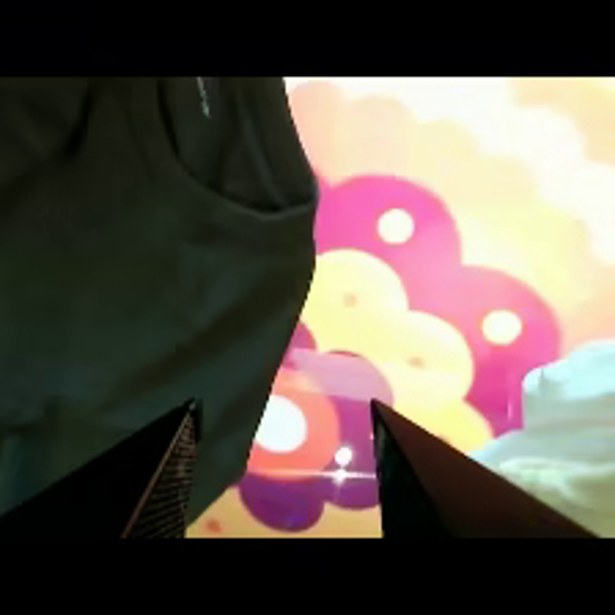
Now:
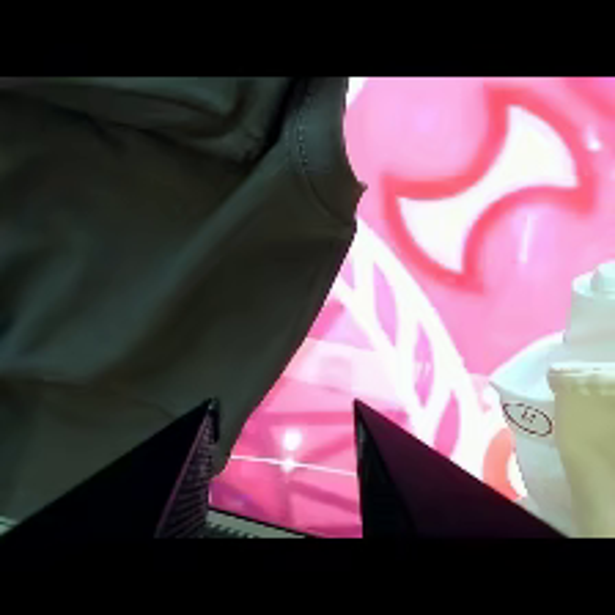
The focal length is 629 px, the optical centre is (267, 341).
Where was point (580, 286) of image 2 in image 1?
[531, 388]
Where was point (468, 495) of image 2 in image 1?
on the gripper
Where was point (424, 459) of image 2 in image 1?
on the gripper
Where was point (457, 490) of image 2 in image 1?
on the gripper
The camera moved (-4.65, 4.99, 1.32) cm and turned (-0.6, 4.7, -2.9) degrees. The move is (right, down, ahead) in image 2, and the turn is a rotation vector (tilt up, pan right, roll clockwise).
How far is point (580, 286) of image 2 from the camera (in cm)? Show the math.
Same point in image 1: (531, 388)
Lens distortion: small
With the camera's turn undone = (531, 388) rotated by (0.6, -4.7, 2.9) degrees = (470, 392)
Disparity in x = 470 - 580 = -110 px
Pixels from centre = 470 - 267 = 203 px
Depth = (focal length * move right - pixels from centre * move ahead) / disparity = (629 * (-4.65) - 203 * 1.32) / (-110) = (-2924.85 - 267.96) / (-110) = -3192.81 / (-110) = 29.0 cm
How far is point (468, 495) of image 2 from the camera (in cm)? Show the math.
Same point in image 1: it moves with the camera, so can't triangulate
Estimated depth ≈ 14.1 cm
